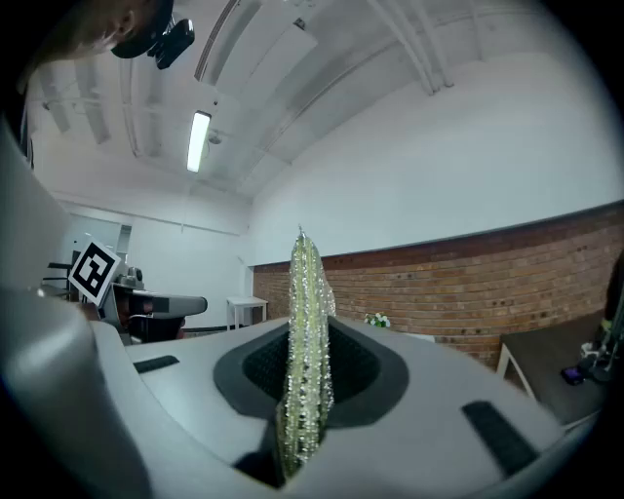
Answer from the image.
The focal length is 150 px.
How far is the surface at (x=333, y=125) to the surface at (x=226, y=198) (m)? Format: JSON
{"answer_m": 2.7}

Which of the surface at (x=392, y=261) or the surface at (x=281, y=193) is the shorter distance from the camera? Format: JSON
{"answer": "surface at (x=392, y=261)"}

What's the depth of the surface at (x=315, y=233) in this frame (m)? Format: JSON
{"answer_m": 1.6}

The surface at (x=333, y=125) or the surface at (x=188, y=281): which one is farther away from the camera? Format: JSON
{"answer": "surface at (x=188, y=281)"}

